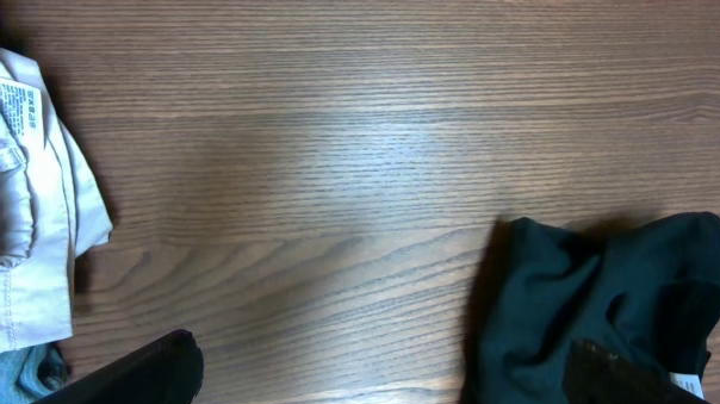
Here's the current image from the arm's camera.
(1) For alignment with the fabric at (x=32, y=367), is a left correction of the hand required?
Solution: yes
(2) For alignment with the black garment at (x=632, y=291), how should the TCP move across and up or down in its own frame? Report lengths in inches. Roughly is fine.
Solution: The gripper should go 7 inches to the right and 4 inches down.
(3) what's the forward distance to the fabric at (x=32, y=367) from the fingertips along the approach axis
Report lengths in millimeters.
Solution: Approximately 97 millimeters.
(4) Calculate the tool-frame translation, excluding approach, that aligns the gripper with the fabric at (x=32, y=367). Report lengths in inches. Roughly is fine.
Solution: The alignment correction needed for the fabric at (x=32, y=367) in the gripper's frame is 8 inches to the left and 4 inches down.
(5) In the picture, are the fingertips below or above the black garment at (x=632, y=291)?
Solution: The fingertips appear below the black garment at (x=632, y=291) in the picture.
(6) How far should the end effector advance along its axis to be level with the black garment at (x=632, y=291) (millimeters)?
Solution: Close to 160 millimeters.
